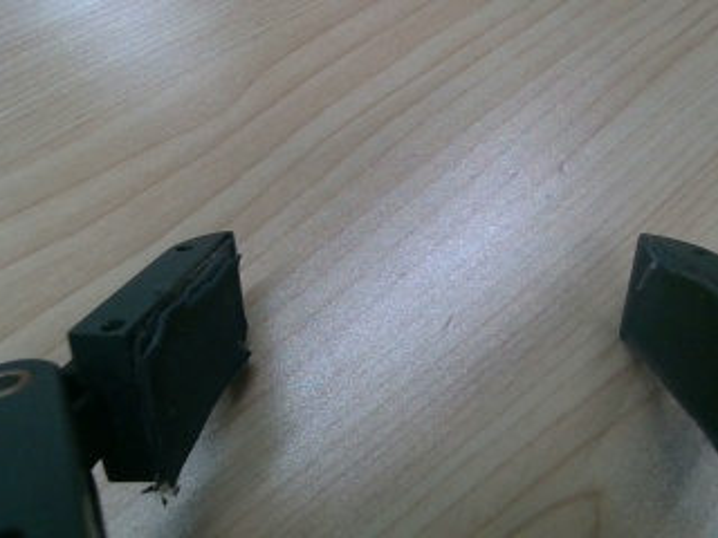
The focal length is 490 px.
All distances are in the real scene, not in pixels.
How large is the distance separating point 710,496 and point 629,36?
0.122 meters

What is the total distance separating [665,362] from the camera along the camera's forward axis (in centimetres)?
7.5

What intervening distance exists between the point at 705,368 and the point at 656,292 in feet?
0.048

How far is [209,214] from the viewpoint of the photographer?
0.387 ft

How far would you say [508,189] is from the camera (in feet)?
0.379

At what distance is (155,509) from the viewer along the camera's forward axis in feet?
0.303

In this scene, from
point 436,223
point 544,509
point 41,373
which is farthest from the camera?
point 436,223

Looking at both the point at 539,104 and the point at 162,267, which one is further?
the point at 539,104

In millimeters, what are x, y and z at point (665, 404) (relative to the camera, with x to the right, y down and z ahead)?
(62, 27, 93)

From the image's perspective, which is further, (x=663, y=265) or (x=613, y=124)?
(x=613, y=124)

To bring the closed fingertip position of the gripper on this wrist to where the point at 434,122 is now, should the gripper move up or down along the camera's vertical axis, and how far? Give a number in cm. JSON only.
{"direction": "up", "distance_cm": 4.0}

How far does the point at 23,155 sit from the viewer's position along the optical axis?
0.421 feet

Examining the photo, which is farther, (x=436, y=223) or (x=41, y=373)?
(x=436, y=223)

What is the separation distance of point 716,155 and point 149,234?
14.1 cm

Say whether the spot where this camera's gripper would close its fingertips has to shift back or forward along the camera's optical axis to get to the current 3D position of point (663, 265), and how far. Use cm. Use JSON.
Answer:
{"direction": "back", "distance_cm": 3.6}

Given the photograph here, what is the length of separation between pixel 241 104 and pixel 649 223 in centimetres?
10.7

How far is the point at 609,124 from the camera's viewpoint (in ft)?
0.400

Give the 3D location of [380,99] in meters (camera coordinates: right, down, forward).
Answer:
(0.006, -0.045, 0.130)

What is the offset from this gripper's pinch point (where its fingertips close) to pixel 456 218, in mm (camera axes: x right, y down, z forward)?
(3, -14, 3)

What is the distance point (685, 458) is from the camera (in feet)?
0.289

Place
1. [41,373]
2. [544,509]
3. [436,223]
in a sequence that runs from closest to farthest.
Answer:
[41,373]
[544,509]
[436,223]

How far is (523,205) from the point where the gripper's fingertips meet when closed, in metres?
0.026

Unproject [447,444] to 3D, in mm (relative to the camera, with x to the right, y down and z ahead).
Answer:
(17, 34, 93)

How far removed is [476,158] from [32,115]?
115 mm

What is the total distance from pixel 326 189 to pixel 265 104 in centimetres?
3.2

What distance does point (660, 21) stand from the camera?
136 millimetres

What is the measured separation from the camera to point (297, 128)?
0.417ft
